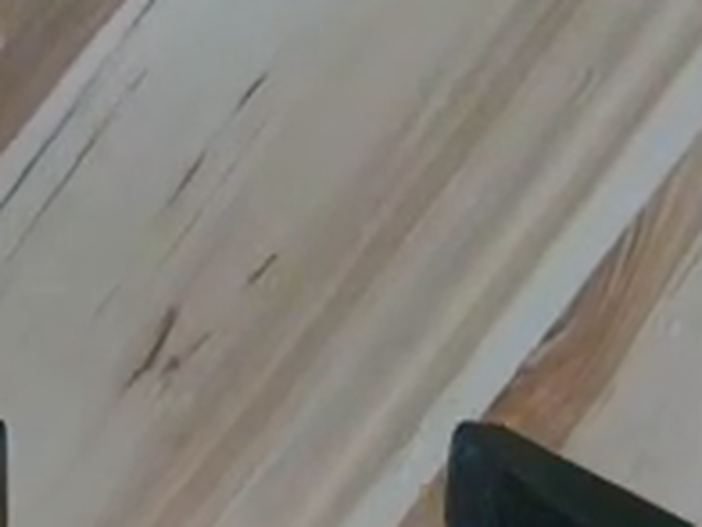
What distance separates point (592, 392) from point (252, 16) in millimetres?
85

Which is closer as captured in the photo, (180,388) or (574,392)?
(180,388)

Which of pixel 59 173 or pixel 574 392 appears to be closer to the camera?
pixel 59 173

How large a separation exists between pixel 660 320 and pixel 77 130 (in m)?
0.10

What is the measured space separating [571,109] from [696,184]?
0.03 m

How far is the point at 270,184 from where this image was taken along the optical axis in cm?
18.3

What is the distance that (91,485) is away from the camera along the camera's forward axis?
17.6cm

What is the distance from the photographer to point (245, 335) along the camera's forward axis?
18.3 centimetres

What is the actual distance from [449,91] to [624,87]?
0.03m

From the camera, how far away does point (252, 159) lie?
0.595ft

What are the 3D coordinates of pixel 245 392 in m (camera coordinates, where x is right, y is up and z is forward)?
(-0.017, -0.020, 0.184)

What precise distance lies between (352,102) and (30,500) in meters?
0.08

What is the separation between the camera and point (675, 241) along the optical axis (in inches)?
8.21

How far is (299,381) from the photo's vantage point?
0.19 meters

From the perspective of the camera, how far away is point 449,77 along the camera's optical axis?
0.19m

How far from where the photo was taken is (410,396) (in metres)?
0.19

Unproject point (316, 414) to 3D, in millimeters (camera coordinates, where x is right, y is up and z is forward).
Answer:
(-6, -24, 189)

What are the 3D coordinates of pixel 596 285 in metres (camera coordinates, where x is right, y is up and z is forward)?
(0.040, -0.004, 0.204)

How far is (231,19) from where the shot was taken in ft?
0.58

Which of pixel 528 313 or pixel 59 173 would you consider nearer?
pixel 59 173
